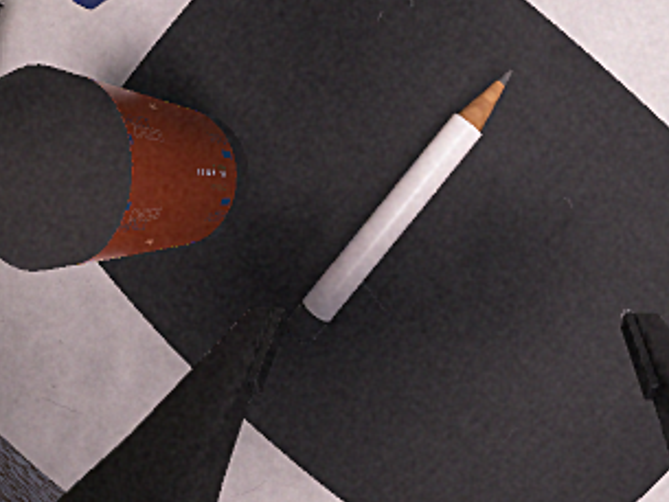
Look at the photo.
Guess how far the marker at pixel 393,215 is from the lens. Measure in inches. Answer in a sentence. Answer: Seen from the camera, the marker at pixel 393,215 lies at a depth of 8.7 in.
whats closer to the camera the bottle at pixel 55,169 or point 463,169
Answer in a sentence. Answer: Of the bottle at pixel 55,169 and point 463,169, the camera is closer to the bottle at pixel 55,169.
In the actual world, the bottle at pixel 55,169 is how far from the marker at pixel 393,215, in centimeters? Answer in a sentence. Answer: The actual distance between the bottle at pixel 55,169 and the marker at pixel 393,215 is close to 13.2 cm.
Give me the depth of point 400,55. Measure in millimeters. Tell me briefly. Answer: Looking through the camera, point 400,55 is about 227 mm away.
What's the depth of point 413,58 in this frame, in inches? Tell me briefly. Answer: Point 413,58 is at a depth of 8.9 in.
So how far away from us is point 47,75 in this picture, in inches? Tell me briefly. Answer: Looking through the camera, point 47,75 is about 5.4 in away.
